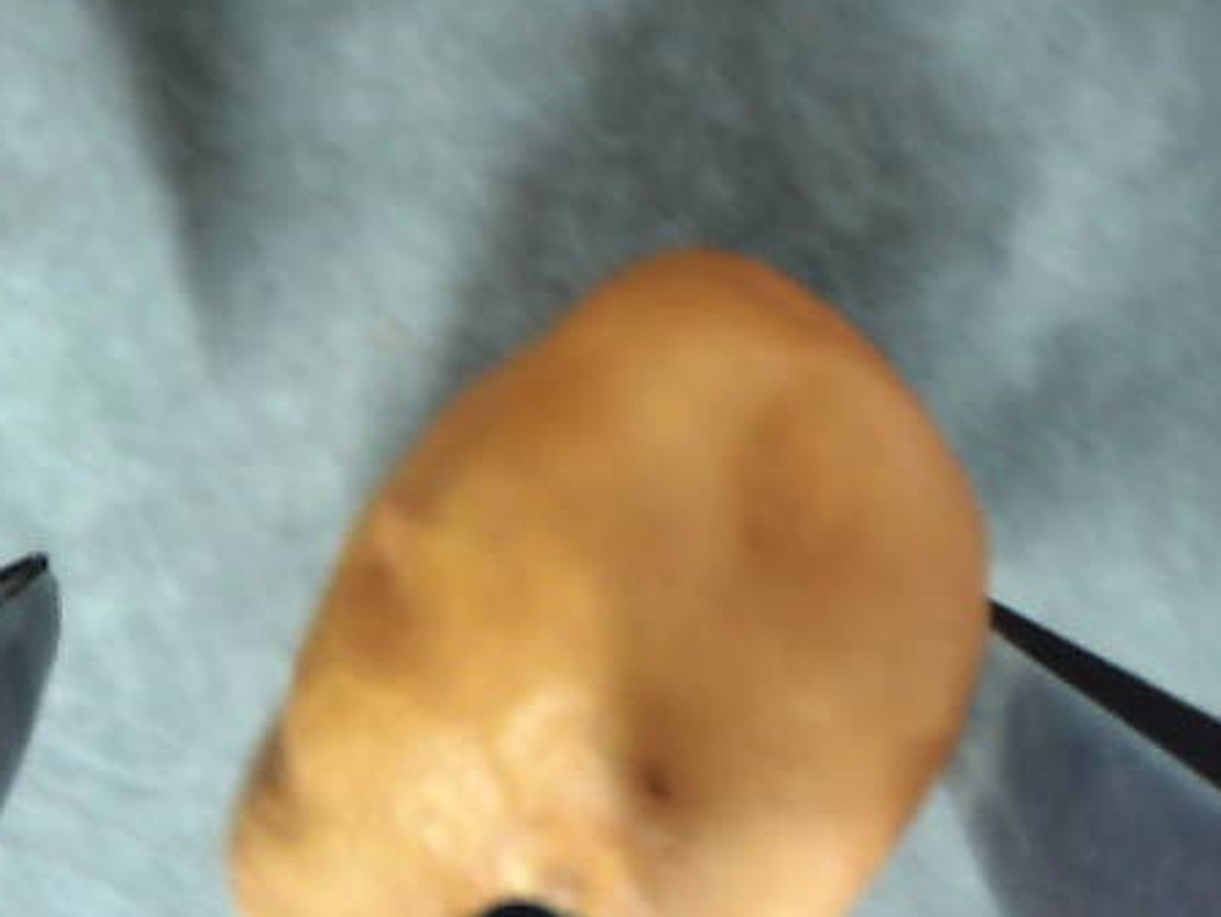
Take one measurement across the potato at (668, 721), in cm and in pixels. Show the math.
Actual size ~ 5.4 cm
Endpoints: (359, 515), (883, 864)
Apparent size = sqrt((883 - 359)**2 + (864 - 515)**2) = 630 px
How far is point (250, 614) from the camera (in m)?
0.176
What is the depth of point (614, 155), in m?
0.132
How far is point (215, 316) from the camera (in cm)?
15.4
